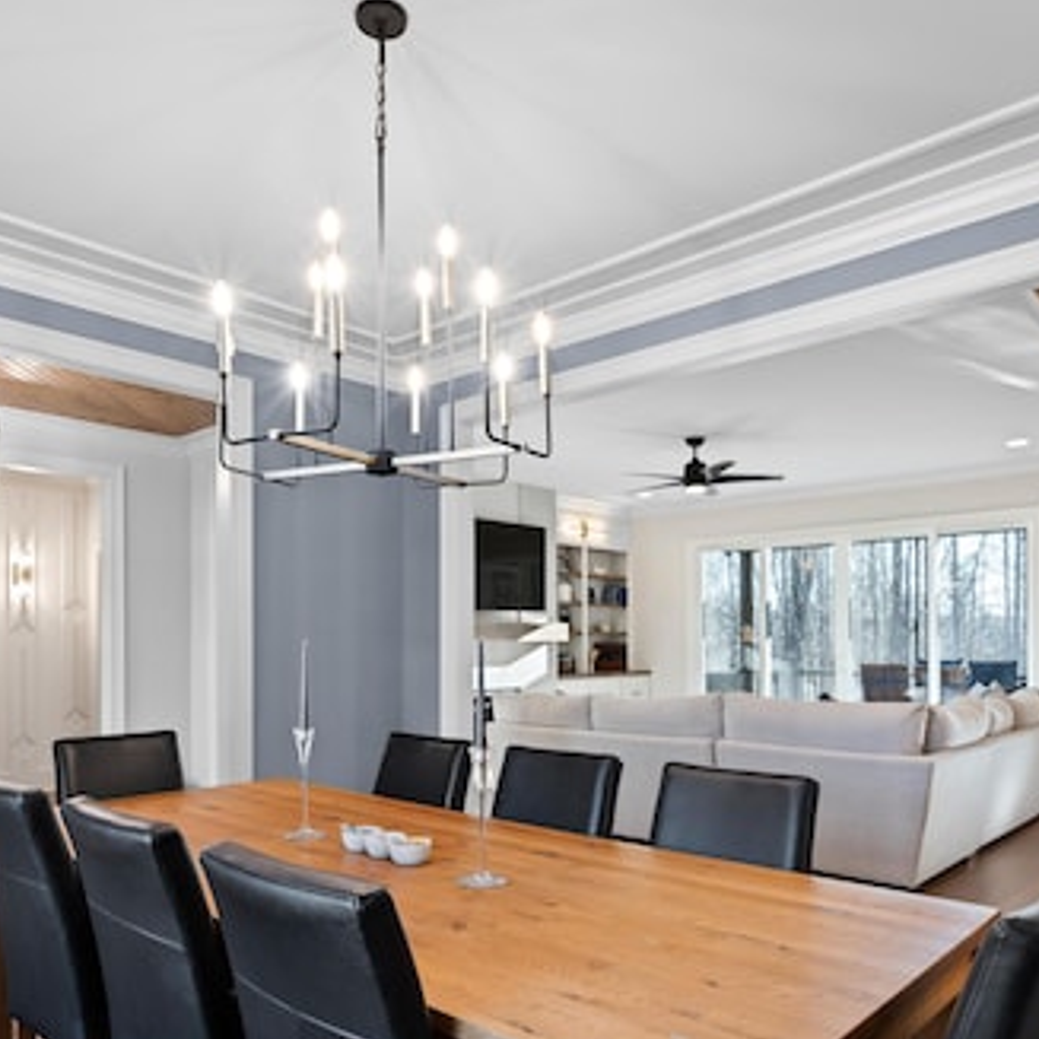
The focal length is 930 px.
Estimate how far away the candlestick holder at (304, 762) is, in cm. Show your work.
Endpoints: (304, 724), (304, 841)
Physical size ≈ 29.0 cm
Size in pixels = 841 - 724 = 117 px
Distance from the camera = focal length · physical size / size in pixels = 930 · 29.0 / 117 = 230.5 cm
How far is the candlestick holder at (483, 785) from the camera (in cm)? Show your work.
Endpoints: (480, 744), (498, 889)
Physical size ≈ 29.8 cm
Size in pixels = √((498 - 480)² + (889 - 744)²) = 146 px
Distance from the camera = focal length · physical size / size in pixels = 930 · 29.8 / 146 = 189.8 cm
